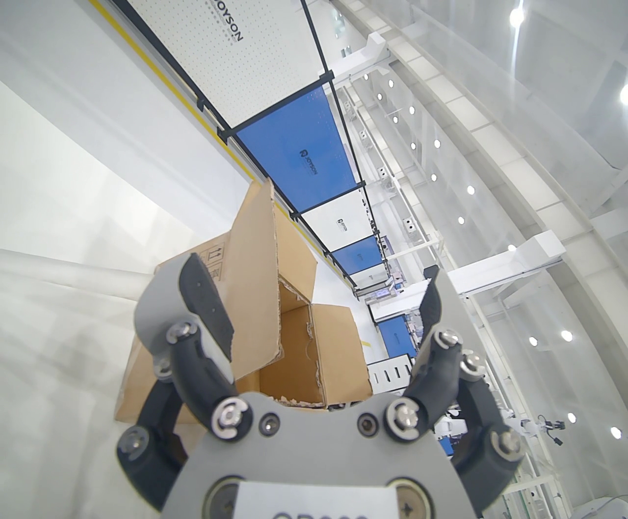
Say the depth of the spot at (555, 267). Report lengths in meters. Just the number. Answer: 4.602
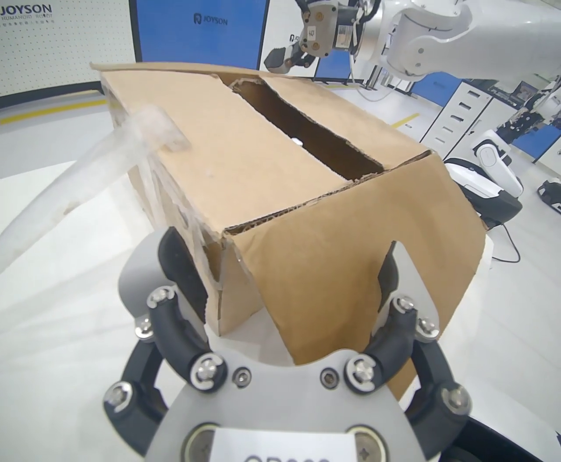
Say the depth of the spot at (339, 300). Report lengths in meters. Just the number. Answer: 0.113
